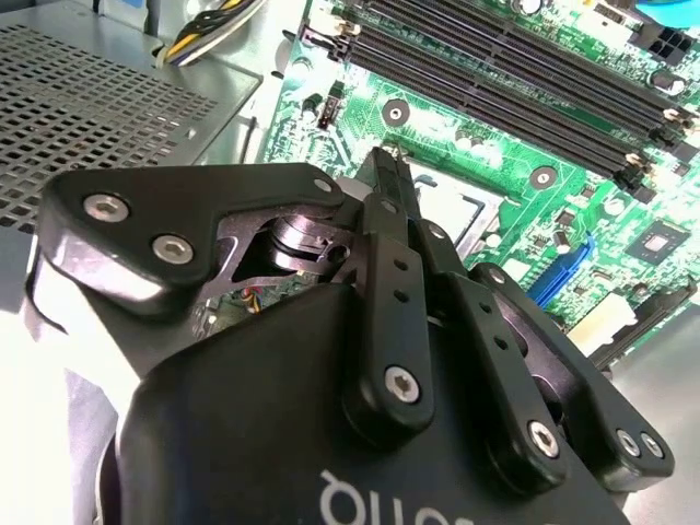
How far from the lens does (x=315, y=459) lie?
6.0 cm

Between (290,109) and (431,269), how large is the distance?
0.363 feet

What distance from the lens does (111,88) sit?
140 millimetres

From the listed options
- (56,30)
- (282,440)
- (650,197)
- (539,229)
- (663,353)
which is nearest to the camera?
(282,440)

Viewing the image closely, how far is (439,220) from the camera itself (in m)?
0.210

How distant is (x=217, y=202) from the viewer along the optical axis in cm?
9.0

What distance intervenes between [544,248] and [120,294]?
20.6 cm

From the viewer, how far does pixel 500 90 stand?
0.172m

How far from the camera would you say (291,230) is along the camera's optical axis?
4.55 inches

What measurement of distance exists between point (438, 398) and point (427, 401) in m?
0.013

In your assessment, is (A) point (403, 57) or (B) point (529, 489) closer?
(B) point (529, 489)

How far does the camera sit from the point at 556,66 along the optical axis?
0.165m

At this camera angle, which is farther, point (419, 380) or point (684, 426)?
point (684, 426)

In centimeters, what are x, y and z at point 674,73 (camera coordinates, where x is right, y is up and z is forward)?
(12.4, 7.1, 16.2)

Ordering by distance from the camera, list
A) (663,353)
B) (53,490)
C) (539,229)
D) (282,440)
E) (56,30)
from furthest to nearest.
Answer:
(663,353), (539,229), (56,30), (53,490), (282,440)

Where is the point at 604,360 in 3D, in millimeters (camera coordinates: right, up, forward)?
(151, -59, 253)

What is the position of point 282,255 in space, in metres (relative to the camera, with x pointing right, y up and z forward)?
(-0.018, 0.001, 0.120)

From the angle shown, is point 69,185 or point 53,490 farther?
point 53,490

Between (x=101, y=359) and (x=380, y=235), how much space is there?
65 millimetres

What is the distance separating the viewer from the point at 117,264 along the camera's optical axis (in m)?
0.067

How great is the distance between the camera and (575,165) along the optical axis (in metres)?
0.194

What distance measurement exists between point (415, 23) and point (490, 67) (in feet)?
0.115

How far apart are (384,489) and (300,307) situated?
1.42 inches
